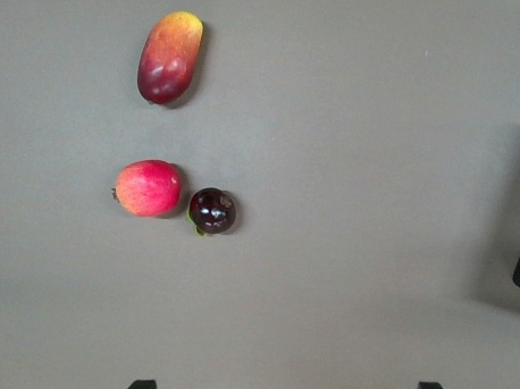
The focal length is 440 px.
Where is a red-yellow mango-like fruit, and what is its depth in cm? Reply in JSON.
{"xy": [170, 49], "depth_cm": 53.9}
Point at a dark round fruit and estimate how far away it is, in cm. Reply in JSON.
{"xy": [211, 210], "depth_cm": 56.1}
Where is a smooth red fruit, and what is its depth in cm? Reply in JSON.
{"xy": [148, 187], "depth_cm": 54.3}
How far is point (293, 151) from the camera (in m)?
0.600
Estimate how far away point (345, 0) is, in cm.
57.8
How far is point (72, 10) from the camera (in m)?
0.589
